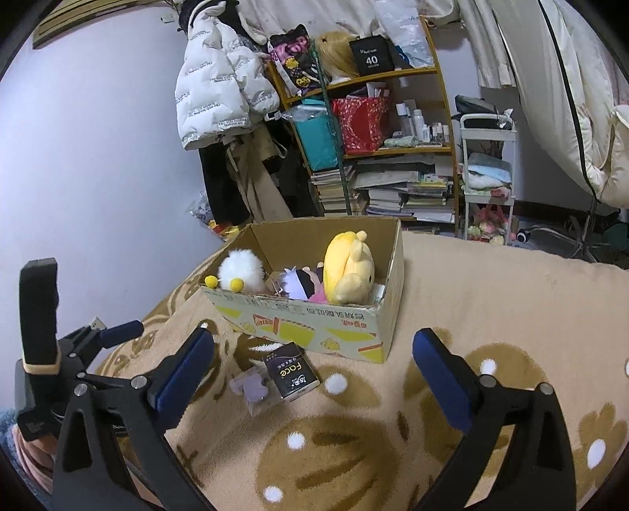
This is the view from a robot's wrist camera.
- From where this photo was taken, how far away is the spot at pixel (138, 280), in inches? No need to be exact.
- About 41 in.
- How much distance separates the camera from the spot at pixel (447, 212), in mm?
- About 934 mm.
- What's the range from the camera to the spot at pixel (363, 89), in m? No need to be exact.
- About 0.77 m.
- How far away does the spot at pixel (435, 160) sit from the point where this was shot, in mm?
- About 869 mm.
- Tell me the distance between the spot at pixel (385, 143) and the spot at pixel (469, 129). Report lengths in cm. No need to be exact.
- About 42 cm.
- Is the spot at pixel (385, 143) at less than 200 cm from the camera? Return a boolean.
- True
